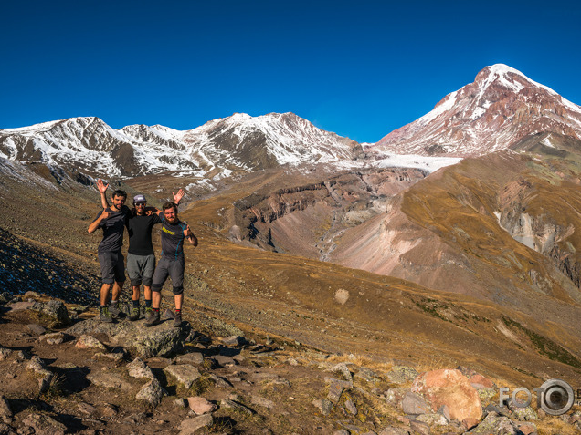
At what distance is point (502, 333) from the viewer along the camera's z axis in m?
57.8

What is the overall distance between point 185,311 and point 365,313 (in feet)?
118

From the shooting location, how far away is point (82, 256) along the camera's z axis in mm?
34791

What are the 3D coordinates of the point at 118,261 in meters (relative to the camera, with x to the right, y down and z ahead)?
(-5.33, 1.38, 11.39)

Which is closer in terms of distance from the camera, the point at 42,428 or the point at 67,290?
the point at 42,428

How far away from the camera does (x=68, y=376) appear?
8.08 m

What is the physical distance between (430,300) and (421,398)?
5448 cm

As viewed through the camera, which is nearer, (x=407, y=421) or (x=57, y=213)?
(x=407, y=421)

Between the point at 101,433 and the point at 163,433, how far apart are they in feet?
3.40

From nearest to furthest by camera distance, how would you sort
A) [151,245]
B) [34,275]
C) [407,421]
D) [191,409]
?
[191,409] → [407,421] → [151,245] → [34,275]

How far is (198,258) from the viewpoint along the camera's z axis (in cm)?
6298

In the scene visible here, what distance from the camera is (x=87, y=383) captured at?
8.15 meters

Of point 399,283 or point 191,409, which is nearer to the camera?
point 191,409

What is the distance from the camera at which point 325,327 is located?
39.3 m

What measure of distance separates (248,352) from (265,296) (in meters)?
37.7

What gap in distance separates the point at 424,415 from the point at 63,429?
8715 millimetres

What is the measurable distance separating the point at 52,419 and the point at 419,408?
9.08m

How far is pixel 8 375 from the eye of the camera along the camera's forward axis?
739 cm

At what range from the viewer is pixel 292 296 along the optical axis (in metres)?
54.7

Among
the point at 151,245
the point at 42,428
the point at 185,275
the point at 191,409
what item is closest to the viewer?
the point at 42,428

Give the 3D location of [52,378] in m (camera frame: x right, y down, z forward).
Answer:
(-4.79, 3.25, 7.45)

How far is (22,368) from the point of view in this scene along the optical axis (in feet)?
25.2

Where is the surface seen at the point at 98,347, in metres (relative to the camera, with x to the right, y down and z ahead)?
(-5.09, 3.48, 9.75)
